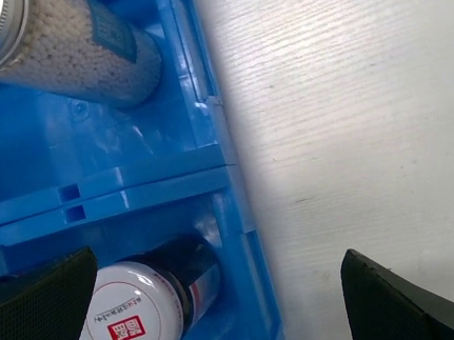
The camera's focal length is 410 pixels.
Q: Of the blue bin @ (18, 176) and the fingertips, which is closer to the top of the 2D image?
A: the blue bin @ (18, 176)
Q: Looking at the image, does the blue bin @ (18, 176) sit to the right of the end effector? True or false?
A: false
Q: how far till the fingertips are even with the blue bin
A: about 6.0 inches
